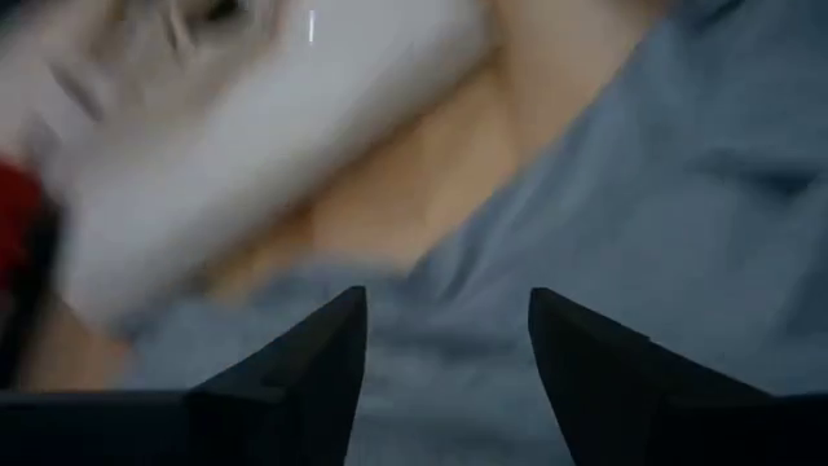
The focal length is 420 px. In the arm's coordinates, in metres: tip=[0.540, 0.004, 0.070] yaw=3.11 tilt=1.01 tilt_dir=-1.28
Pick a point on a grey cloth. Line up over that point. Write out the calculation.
Grey cloth: at (663, 218)
Going straight down, the gripper lands at: (518, 367)
Offset right in the picture ≈ 0.062 m
Offset up in the picture ≈ 0.046 m
Picture right, in the arm's axes = (cos(yaw), sin(yaw)) = (cos(3.11), sin(3.11)) = (-1.000, 0.032)
Picture up, in the arm's axes = (-sin(yaw), cos(yaw)) = (-0.032, -1.000)
Move = offset right * picture right + offset up * picture up = 0.062 * (-1.000, 0.032) + 0.046 * (-0.032, -1.000) = (-0.063, -0.044) m
Goal = tip + move = (0.540, 0.004) + (-0.063, -0.044) = (0.477, -0.040) m
Distance to move = sqrt((-0.063)^2 + (-0.044)^2) = 0.077 m
Lined up to begin with (within 0.02 m)? 0.077 >= 0.02, so no
